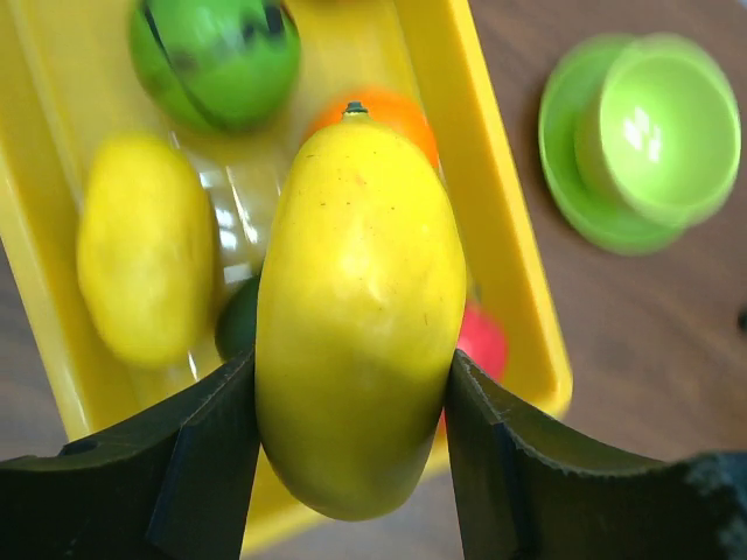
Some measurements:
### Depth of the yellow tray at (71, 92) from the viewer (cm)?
about 24.8cm

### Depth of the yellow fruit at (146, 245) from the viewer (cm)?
about 20.0cm

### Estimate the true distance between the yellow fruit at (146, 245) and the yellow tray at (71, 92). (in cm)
about 12.1cm

